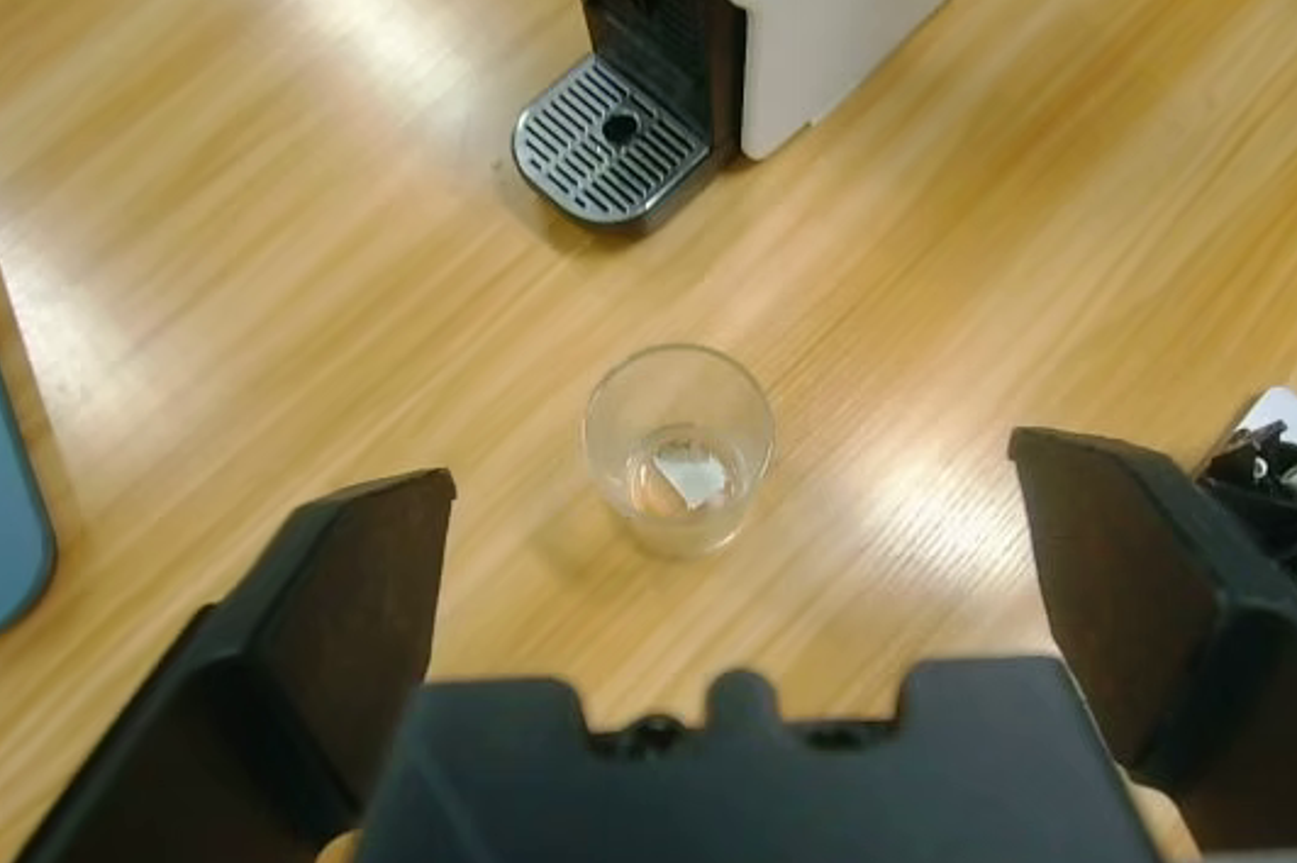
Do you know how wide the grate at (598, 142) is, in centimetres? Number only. 8.3
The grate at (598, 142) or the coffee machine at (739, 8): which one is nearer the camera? coffee machine
